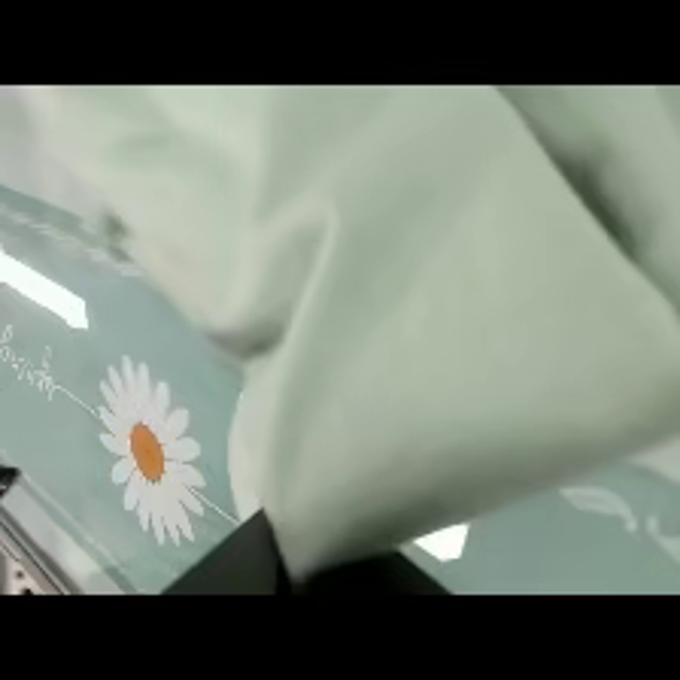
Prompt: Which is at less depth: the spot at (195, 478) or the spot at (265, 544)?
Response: The spot at (265, 544)

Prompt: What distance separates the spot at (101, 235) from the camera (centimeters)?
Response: 43.7 centimeters

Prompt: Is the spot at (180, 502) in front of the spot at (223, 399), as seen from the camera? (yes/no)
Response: No

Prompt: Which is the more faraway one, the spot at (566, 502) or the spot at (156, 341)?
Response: The spot at (156, 341)

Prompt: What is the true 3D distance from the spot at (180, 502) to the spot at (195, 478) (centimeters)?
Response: 3.5 centimeters

